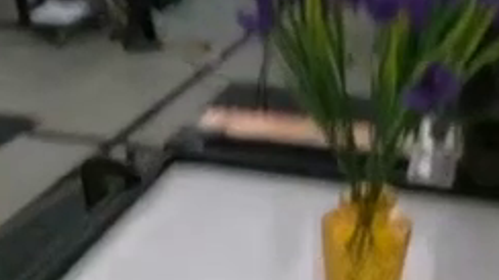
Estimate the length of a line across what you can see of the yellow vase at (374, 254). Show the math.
True size ~ 6.5 cm
Endpoints: (323, 257), (405, 253)
Size in the image = sqrt((405 - 323)**2 + (257 - 253)**2) = 82 px
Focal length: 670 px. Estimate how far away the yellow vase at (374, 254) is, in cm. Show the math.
Distance from the camera = focal length * true size / size in the image = 670 * 6.5 / 82 = 53.1 cm
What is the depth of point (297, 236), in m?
0.670
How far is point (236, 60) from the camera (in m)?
4.107
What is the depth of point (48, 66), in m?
4.067
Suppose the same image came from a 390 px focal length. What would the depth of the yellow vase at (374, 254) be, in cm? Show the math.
Distance from the camera = focal length * true size / size in the image = 390 * 6.5 / 82 = 30.9 cm
